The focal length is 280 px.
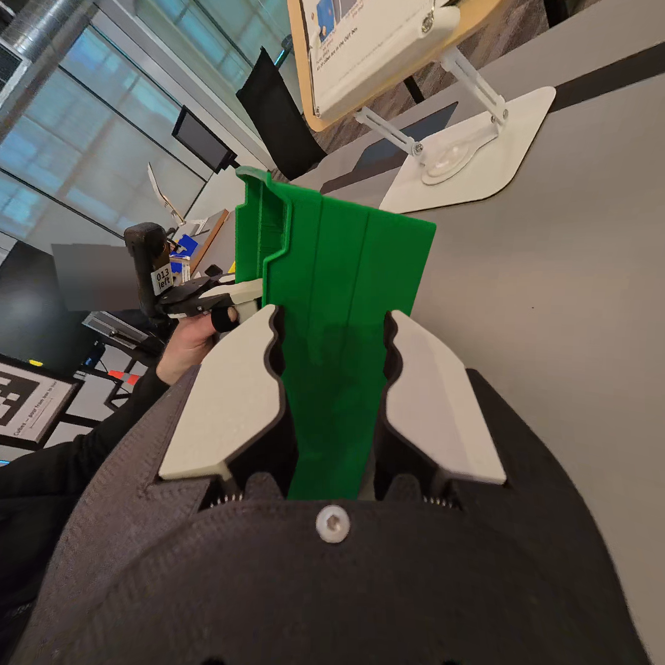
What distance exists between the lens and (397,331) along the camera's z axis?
0.359ft

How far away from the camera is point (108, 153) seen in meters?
4.06

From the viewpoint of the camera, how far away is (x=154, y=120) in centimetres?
425.2

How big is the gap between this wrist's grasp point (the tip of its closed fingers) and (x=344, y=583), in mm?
112

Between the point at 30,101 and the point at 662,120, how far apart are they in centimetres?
572.6

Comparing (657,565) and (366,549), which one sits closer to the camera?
(366,549)

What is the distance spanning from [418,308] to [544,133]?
0.810 feet

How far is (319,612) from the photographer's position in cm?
4.0

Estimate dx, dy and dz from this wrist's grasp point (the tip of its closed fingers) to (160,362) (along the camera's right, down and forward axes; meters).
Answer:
(-0.238, 0.052, 0.242)

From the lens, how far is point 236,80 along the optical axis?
4.54 metres

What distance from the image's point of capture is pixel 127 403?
0.43m

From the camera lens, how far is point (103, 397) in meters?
4.49

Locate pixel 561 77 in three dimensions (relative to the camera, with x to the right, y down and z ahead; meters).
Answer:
(0.282, -0.315, 0.344)

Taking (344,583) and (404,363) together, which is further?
(404,363)

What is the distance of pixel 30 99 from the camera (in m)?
3.37

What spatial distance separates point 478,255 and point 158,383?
0.45 metres

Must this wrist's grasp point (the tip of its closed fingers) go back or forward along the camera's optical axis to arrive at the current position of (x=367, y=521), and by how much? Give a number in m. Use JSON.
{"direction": "back", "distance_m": 0.094}

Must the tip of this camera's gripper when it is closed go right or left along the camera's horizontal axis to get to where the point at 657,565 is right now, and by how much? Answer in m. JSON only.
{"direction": "right", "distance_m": 0.168}

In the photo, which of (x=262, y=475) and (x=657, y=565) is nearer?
(x=262, y=475)

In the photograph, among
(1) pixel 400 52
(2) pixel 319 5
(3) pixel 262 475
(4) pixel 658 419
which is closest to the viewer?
(3) pixel 262 475

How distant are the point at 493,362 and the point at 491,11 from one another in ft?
0.92

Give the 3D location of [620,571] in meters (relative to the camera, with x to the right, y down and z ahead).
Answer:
(0.157, 0.130, 0.152)

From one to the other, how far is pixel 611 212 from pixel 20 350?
4.37m

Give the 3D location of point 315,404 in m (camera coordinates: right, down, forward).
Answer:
(-0.011, 0.046, 0.178)

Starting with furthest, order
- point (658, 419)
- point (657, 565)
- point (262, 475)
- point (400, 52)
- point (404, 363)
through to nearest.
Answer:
point (400, 52) → point (658, 419) → point (657, 565) → point (404, 363) → point (262, 475)

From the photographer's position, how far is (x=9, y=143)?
3534mm

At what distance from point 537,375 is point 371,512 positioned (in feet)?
0.75
